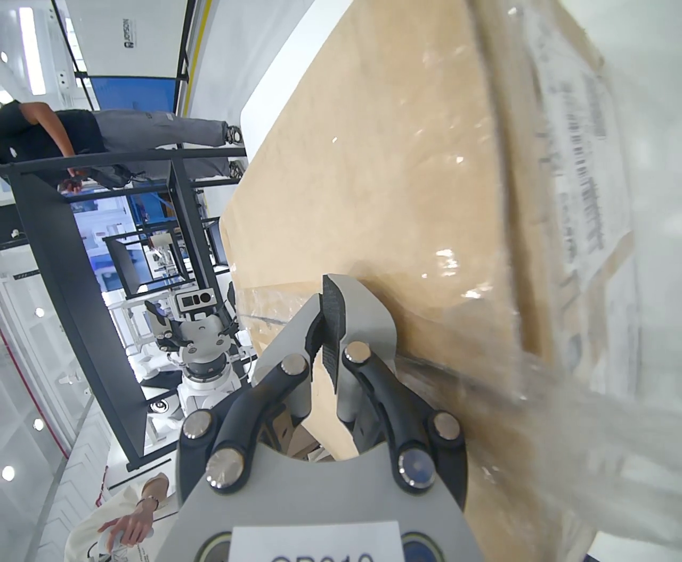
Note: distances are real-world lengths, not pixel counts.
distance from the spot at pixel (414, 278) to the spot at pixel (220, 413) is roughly 7.8 cm
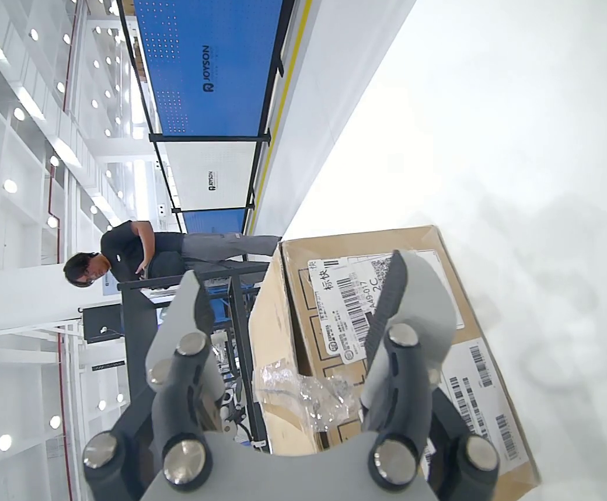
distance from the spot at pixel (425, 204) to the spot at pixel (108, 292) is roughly 368.8 cm
